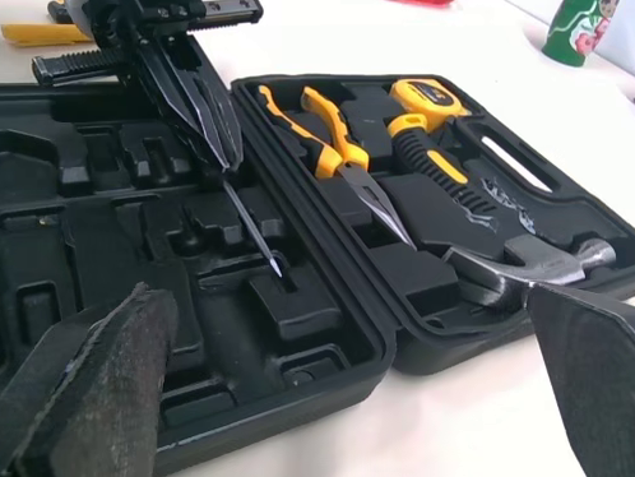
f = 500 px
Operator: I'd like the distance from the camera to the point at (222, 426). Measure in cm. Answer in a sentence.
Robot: The distance from the camera to the point at (222, 426) is 15.8 centimetres.
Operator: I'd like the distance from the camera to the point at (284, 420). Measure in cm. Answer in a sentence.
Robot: The distance from the camera to the point at (284, 420) is 16.9 centimetres.
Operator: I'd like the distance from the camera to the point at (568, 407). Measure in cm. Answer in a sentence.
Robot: The distance from the camera to the point at (568, 407) is 8.4 centimetres.
